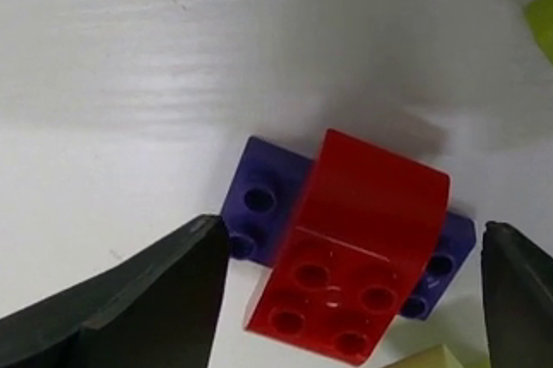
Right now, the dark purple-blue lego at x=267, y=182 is 2.6 centimetres from the gripper tips.
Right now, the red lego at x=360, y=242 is 0.4 centimetres from the gripper tips.
